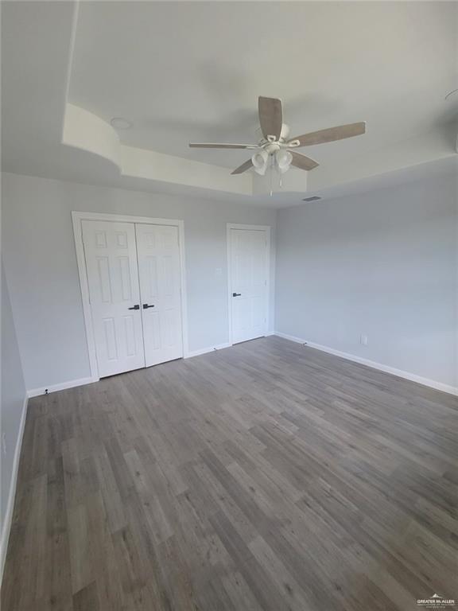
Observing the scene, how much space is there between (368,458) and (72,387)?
337 centimetres

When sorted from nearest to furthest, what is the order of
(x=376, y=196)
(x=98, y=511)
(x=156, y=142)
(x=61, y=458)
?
(x=98, y=511) → (x=61, y=458) → (x=156, y=142) → (x=376, y=196)

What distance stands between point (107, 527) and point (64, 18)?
259cm

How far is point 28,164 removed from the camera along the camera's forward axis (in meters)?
2.37

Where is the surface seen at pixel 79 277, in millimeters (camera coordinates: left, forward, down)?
(1846, 3084, -350)

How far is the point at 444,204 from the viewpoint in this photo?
284 cm

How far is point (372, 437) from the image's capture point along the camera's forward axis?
7.47 feet

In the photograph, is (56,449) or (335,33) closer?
(335,33)

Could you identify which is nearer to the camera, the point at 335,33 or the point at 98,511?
the point at 335,33

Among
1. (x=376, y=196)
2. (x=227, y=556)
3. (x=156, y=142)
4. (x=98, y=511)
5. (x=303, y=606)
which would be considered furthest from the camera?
(x=376, y=196)

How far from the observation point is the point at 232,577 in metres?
1.29

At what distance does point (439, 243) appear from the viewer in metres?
2.92

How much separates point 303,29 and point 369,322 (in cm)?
334

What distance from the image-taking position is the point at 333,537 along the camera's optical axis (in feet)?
4.81

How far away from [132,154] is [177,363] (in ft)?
9.31

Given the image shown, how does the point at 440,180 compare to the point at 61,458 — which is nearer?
the point at 61,458

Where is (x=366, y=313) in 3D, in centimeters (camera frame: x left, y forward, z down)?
(-203, 369, 11)

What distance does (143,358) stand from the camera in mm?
3725

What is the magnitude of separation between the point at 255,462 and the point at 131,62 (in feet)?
9.61

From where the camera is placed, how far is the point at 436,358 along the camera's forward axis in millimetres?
3055

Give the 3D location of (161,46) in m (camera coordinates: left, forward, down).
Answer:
(0.39, 1.43, -1.48)

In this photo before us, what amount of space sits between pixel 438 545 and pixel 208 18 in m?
3.10

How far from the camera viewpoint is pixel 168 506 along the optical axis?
1666 mm
